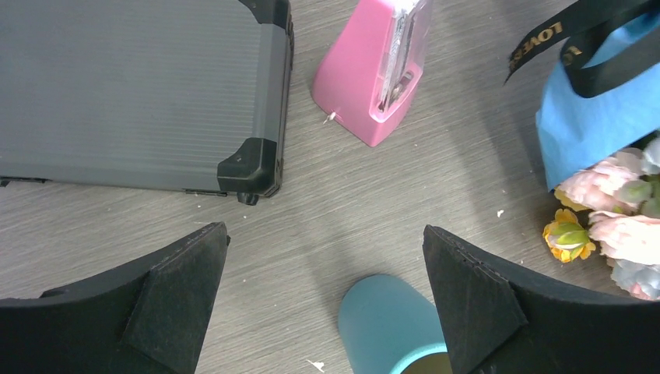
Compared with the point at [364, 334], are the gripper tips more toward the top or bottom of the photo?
The gripper tips are closer to the top edge than the point at [364, 334].
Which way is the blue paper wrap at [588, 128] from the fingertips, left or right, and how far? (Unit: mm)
Roughly 225 mm right.
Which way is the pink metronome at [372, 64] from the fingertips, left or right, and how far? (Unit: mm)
Roughly 40 mm right.
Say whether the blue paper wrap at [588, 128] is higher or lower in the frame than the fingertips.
The blue paper wrap at [588, 128] is higher in the frame.
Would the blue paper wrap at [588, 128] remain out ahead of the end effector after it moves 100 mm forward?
yep
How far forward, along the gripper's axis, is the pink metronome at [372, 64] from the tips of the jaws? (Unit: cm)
That'd be 18.1 cm.
